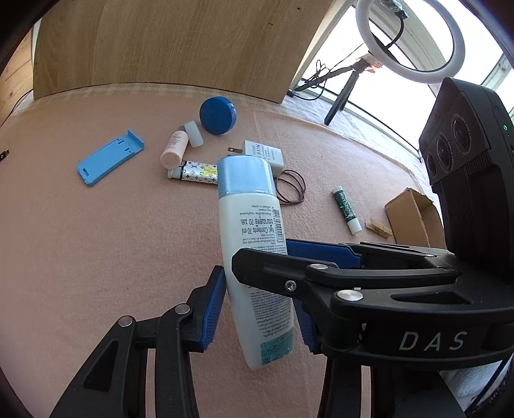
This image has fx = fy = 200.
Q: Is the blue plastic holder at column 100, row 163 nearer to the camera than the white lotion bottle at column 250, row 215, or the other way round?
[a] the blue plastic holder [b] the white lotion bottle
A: [b] the white lotion bottle
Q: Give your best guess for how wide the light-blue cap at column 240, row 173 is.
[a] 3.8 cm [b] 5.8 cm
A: [a] 3.8 cm
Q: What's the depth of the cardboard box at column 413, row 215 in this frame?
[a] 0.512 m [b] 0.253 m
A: [b] 0.253 m
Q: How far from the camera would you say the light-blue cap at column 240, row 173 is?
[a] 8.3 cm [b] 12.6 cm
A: [b] 12.6 cm
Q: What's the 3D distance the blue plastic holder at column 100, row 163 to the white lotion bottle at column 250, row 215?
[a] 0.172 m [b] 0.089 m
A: [a] 0.172 m
